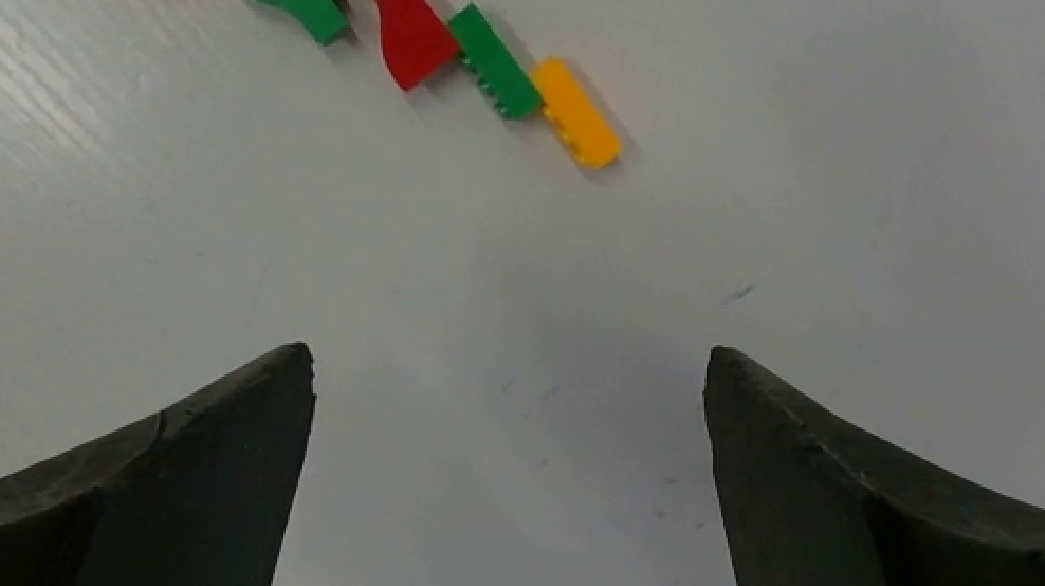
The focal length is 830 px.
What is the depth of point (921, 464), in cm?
9.1
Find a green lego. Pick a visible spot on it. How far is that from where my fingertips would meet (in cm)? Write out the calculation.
Where the fingertips would meet: at (505, 364), depth ≈ 14.9 cm
Green lego: at (487, 56), depth ≈ 21.7 cm
Ahead = object depth - fingertip depth = 21.7 - 14.9 = 6.8 cm
Right of the fingertips ≈ -0.7 cm
Down from the fingertips ≈ -7.2 cm
Distance = sqrt(ahead^2 + right^2 + down^2) = sqrt(6.8^2 + (-0.7)^2 + (-7.2)^2) = 9.9 cm
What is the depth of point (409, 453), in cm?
25.2
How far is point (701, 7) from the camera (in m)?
0.237
